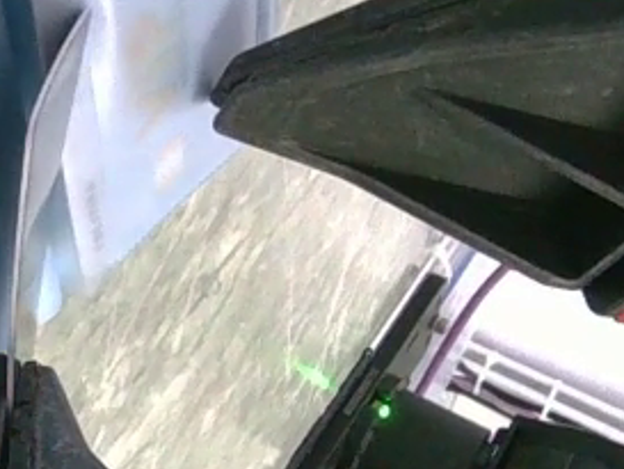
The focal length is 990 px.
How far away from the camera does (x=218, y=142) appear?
0.683 ft

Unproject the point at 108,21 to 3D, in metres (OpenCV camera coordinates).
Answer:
(-0.033, -0.034, 0.157)

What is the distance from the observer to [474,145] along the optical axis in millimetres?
202

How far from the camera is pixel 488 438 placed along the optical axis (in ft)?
1.772

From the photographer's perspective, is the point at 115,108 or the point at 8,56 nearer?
the point at 8,56

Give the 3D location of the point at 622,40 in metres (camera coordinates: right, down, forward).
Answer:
(0.048, -0.031, 0.178)

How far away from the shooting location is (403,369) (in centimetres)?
59.1

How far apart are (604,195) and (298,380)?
0.244 metres

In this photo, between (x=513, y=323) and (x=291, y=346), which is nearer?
(x=291, y=346)

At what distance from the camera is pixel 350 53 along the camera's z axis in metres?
0.185

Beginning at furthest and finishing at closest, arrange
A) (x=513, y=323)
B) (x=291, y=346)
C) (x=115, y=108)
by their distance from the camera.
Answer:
1. (x=513, y=323)
2. (x=291, y=346)
3. (x=115, y=108)

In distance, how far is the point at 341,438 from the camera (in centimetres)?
51.9

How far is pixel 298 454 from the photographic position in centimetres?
49.4

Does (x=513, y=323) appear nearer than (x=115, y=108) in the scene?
No

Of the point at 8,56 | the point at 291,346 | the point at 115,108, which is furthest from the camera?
the point at 291,346

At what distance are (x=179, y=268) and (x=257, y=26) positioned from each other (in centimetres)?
8.5

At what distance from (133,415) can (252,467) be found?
159mm

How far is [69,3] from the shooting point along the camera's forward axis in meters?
0.147

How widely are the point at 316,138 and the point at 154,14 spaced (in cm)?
4.4

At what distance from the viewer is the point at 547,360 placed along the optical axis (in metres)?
0.894

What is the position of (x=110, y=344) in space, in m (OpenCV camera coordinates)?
(-0.050, 0.027, 0.244)

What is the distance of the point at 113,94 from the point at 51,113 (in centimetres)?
2.2

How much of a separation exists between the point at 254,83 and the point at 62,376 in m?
0.087
